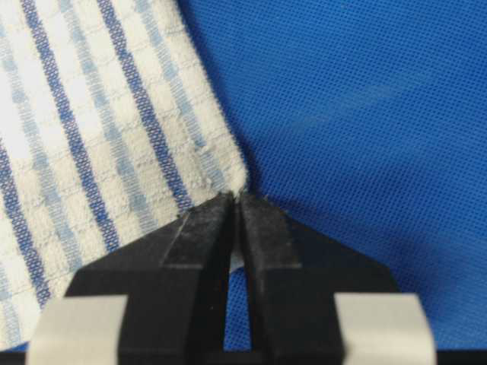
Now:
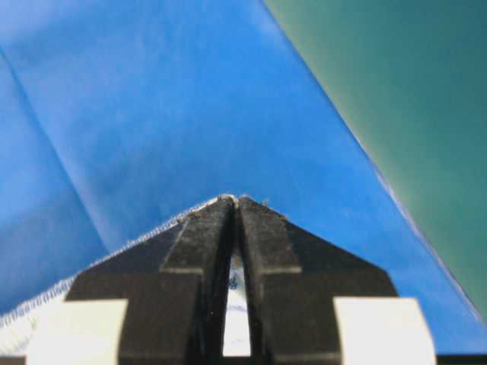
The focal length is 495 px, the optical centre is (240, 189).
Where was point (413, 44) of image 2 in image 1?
out of view
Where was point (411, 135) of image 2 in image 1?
out of view
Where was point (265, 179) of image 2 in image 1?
out of view
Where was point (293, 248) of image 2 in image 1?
on the gripper
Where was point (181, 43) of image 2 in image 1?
out of view
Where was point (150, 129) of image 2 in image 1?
out of view
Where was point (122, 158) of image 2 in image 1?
out of view
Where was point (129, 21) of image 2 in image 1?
out of view
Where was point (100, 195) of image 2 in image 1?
out of view
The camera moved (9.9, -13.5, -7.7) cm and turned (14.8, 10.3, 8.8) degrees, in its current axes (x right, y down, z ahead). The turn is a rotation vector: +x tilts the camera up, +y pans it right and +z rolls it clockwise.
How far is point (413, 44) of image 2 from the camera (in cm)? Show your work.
Match in image 1: out of view, so can't triangulate
Depth ≈ 34.8 cm
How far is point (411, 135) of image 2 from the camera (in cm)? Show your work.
Match in image 1: out of view, so can't triangulate
Depth ≈ 32.3 cm
